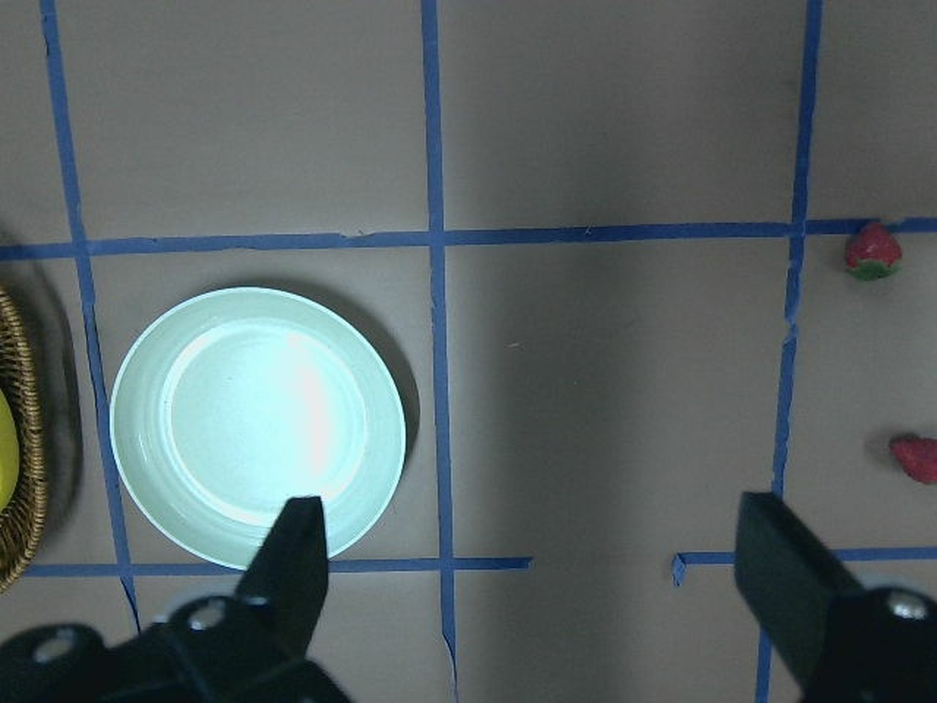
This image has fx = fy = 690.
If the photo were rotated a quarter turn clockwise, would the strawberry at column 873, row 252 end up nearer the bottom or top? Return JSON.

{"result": "bottom"}

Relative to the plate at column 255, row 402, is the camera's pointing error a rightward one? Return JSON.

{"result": "yes"}

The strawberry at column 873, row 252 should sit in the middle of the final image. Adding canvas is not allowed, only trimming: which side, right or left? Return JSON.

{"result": "left"}

